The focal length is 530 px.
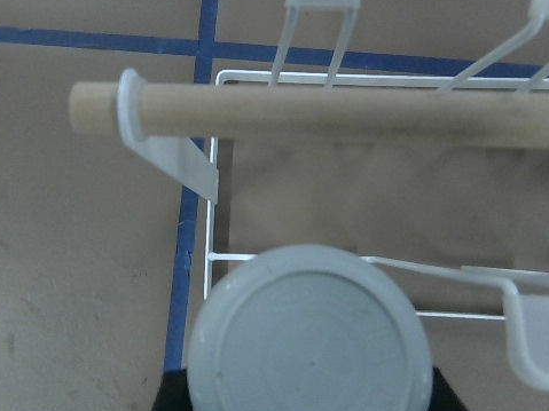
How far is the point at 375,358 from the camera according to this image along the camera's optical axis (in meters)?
0.14

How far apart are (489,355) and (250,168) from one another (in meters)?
0.17

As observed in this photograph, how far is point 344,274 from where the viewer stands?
14.6 cm

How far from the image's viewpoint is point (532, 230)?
11.58 inches

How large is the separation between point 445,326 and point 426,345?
15.8 cm

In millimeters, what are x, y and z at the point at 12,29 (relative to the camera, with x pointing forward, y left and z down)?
(317, 158, -107)

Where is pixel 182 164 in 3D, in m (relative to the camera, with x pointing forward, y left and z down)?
(0.203, 0.035, -0.016)

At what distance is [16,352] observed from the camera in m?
0.30

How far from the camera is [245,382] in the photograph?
14.0 centimetres

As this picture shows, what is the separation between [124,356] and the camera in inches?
11.64

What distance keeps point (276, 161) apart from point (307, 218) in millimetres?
36

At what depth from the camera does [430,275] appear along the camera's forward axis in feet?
0.96

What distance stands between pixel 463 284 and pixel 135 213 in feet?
0.61

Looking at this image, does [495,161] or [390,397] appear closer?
[390,397]

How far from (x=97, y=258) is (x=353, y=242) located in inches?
5.70

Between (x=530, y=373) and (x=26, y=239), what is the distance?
0.27 metres

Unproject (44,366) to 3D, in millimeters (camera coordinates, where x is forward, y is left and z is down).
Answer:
(297, 129, 91)

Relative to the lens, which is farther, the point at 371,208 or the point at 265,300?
the point at 371,208

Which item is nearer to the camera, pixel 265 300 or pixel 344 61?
pixel 265 300

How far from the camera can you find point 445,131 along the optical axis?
12.6 cm

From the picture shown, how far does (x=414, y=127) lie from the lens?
0.415 feet
